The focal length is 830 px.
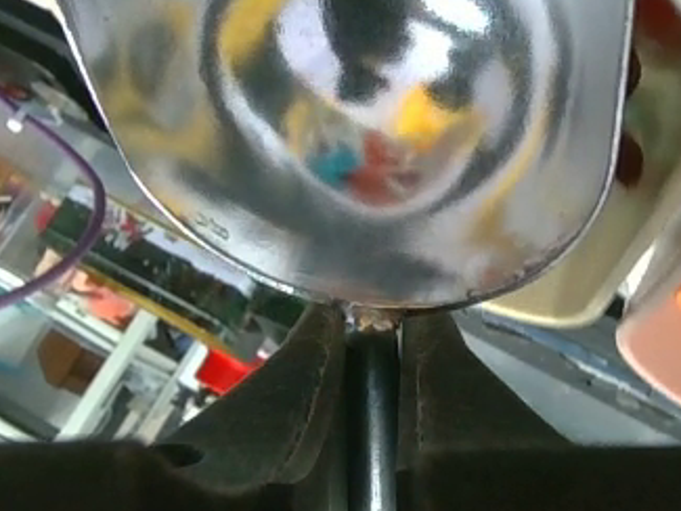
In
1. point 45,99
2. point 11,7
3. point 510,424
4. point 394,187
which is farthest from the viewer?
point 45,99

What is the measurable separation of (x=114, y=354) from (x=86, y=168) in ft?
5.900

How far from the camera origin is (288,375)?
10.1cm

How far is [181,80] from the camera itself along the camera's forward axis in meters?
0.100

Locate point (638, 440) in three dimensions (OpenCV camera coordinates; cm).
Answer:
(16.6, 10.3, 45.4)

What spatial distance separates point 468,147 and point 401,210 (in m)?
0.014

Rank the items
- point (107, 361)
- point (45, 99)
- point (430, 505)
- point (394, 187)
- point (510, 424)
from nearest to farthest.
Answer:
point (430, 505) < point (510, 424) < point (394, 187) < point (45, 99) < point (107, 361)

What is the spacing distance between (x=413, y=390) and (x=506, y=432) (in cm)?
1.5

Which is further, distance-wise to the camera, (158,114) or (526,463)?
(158,114)

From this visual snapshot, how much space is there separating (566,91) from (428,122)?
0.018 m

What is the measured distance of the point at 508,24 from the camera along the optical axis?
9.0 centimetres

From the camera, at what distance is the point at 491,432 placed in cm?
8.2

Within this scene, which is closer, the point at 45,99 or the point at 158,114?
the point at 158,114

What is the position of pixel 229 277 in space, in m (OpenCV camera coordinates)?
(-0.085, 0.016, 0.654)

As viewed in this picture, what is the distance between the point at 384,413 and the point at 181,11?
2.07 inches

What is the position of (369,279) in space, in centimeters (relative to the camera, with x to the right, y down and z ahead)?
(0.4, 0.3, 11.4)

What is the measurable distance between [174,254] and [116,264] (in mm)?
45

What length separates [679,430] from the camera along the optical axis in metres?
0.376

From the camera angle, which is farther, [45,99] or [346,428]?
[45,99]

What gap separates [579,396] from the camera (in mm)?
429

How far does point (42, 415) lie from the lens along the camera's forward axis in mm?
2254

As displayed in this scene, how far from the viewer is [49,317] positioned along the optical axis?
7.308 feet

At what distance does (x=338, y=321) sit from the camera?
121 mm
